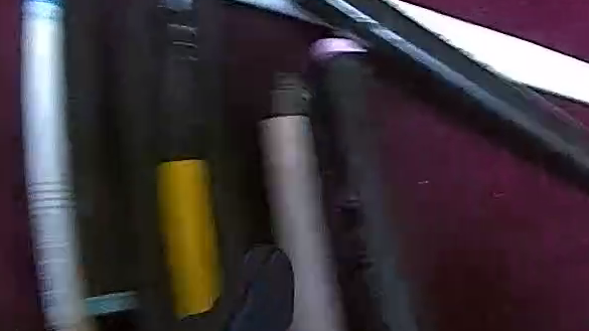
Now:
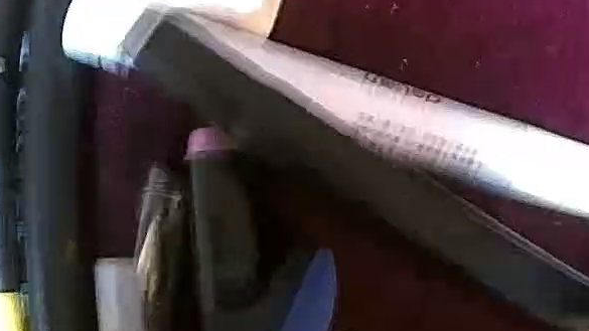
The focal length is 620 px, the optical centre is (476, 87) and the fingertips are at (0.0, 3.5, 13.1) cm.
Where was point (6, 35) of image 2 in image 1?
out of view
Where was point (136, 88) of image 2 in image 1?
[245, 27]
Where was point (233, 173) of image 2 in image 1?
[362, 67]
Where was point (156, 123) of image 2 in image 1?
[269, 47]
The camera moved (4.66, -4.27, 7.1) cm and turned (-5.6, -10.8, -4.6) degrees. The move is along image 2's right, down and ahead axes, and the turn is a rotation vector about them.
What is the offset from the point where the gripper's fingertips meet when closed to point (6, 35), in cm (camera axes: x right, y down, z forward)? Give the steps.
Same point in image 1: out of view, so can't triangulate
Depth ~ 11.1 cm
Right of the camera ~ -10.7 cm
Down from the camera ~ -1.2 cm
Offset = (right, down, depth) - fingertips = (-10.7, -1.2, 11.1) - (0.0, 3.5, 13.1) = (-10.7, -4.7, -2.0) cm
Would closing now pinch that exact spot? no
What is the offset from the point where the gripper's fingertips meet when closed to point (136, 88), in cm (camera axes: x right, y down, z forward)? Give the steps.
Same point in image 1: (245, 27)
Lens distortion: too large to triangulate
Depth ~ 12.7 cm
Right of the camera ~ -7.8 cm
Down from the camera ~ 0.0 cm
Offset = (right, down, depth) - fingertips = (-7.8, 0.0, 12.7) - (0.0, 3.5, 13.1) = (-7.8, -3.5, -0.4) cm
Would closing now pinch that exact spot? no
